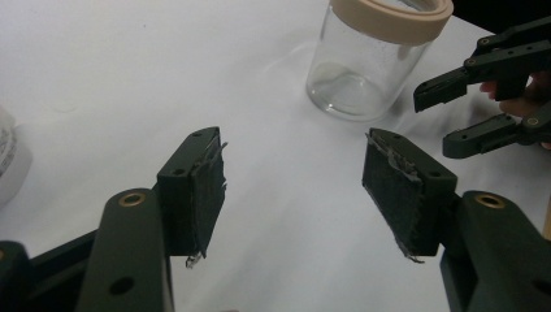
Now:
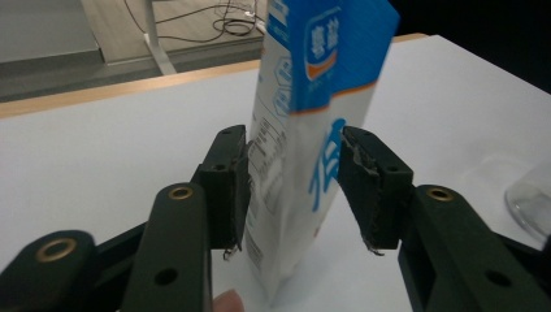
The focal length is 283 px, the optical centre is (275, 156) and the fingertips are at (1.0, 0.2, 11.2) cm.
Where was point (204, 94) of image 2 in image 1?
out of view
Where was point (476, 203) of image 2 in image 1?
[274, 93]
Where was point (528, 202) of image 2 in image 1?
[328, 82]
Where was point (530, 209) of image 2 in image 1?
[330, 89]
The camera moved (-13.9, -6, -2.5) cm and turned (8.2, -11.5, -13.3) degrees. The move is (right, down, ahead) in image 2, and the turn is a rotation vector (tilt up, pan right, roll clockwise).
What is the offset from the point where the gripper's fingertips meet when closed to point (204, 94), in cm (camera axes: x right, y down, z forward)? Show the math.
In image 1: out of view, so can't triangulate
Estimated depth ≈ 32.9 cm
Right of the camera = (x − centre x) × depth ÷ focal length = (204 − 275) × 32.9 ÷ 283 = -8.3 cm
Down from the camera = (y − centre y) × depth ÷ focal length = (94 − 156) × 32.9 ÷ 283 = -7.2 cm
Offset = (right, down, depth) − fingertips = (-8.3, -7.2, 32.9) − (1.0, 0.2, 11.2) = (-9.3, -7.4, 21.7) cm
If I closed now, would that point be between the fingertips? no
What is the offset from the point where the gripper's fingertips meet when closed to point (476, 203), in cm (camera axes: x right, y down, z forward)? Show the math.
In image 1: (274, 93)
Lens distortion: small
Corrected for the turn = (274, 93) rotated by (-8.2, 11.5, 13.3) degrees = (341, 141)
Shift in x = 341 − 476 = -135 px
Pixels from centre = 341 − 275 = 66 px
Depth = (focal length × move right − pixels from centre × move ahead) ÷ shift = (283 × (-13.9) − 66 × (-2.5)) ÷ (-135) = (-3933.7 − (-165)) ÷ (-135) = -3768.7 ÷ (-135) = 27.9 cm
Right of the camera ≈ 20.0 cm
Down from the camera ≈ 4.7 cm
Offset = (right, down, depth) − fingertips = (20.0, 4.7, 27.9) − (1.0, 0.2, 11.2) = (19.0, 4.5, 16.7) cm
If I closed now, would that point be between the fingertips? no
